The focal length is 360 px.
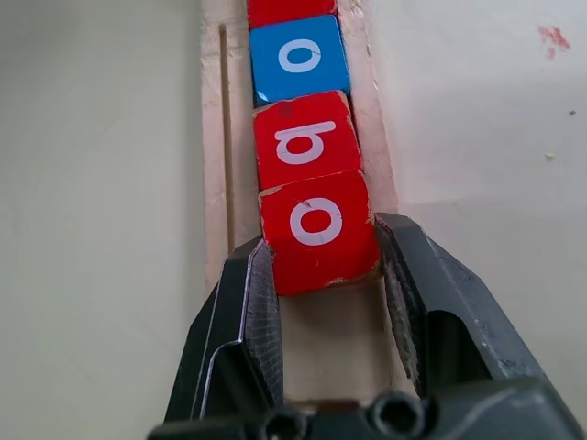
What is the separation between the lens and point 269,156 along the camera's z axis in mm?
109

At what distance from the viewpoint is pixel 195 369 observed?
0.060 m

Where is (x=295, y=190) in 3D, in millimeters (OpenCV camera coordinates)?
(2, -8, 98)

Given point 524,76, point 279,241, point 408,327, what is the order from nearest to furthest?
point 408,327, point 279,241, point 524,76

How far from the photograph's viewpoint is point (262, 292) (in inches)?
3.20

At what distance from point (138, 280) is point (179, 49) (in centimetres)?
8.6

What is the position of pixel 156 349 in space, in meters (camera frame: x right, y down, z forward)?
(-0.038, 0.037, 0.103)

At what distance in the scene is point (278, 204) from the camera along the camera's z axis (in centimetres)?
9.6

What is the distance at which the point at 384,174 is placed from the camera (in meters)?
0.112

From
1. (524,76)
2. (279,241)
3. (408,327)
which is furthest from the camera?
(524,76)

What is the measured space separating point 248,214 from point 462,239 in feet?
0.216

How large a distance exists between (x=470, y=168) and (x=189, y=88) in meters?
0.100

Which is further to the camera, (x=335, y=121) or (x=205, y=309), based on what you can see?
(x=335, y=121)

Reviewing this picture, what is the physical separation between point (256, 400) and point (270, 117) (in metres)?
0.079

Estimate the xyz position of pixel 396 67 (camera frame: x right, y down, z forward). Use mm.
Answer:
(38, -54, 127)

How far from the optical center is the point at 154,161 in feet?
0.398

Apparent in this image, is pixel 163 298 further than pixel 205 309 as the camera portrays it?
Yes

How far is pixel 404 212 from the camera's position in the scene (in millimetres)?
111

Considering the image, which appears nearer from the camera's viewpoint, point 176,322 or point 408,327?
point 408,327

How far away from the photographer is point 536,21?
135mm

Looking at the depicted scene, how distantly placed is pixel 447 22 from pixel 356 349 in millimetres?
122

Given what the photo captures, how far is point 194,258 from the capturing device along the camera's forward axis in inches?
4.35
